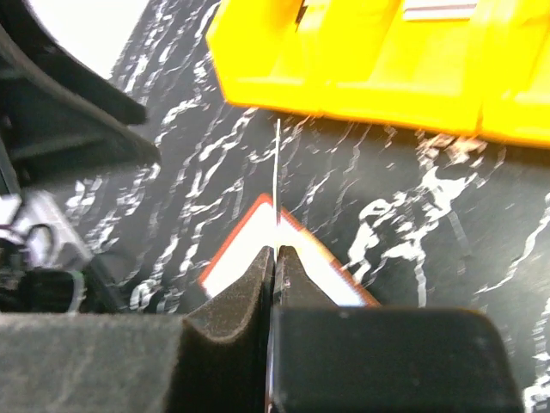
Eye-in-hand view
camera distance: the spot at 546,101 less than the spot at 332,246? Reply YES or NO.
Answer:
YES
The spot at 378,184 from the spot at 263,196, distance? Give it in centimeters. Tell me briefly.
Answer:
About 11.1 centimetres.
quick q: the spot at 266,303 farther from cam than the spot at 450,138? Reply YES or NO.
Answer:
NO
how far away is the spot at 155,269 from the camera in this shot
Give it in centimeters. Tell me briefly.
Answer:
41.0 centimetres or so.
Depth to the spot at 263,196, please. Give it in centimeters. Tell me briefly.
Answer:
Maybe 34.5 centimetres.
